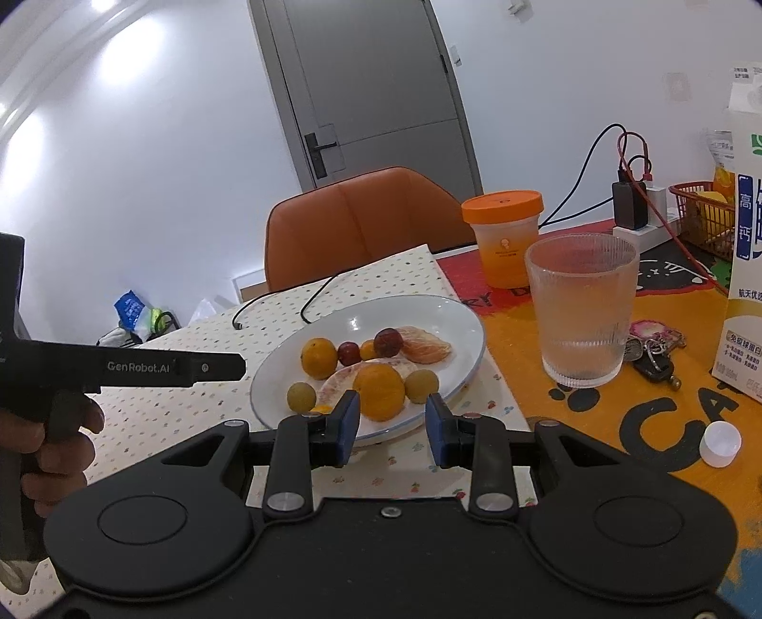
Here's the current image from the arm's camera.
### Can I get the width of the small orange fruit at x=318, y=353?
3.4 cm

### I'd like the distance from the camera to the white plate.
32.2 cm

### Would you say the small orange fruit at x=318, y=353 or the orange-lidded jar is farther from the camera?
the orange-lidded jar

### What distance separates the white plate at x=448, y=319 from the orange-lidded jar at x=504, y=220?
13.6 cm

